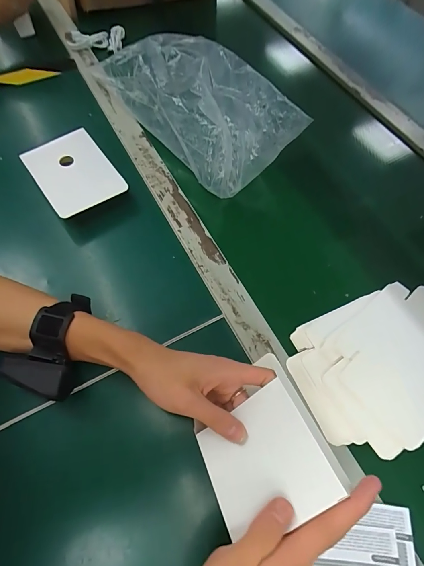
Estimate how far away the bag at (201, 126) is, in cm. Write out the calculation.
Opposite edges: (140, 39), (268, 165)
True span ≈ 28.5 cm
Span in the image = √((268 − 140)² + (165 − 39)²) = 180 px
Focal length ≈ 320 px
Depth = focal length × true span ÷ span in the image = 320 × 28.5 ÷ 180 = 50.7 cm
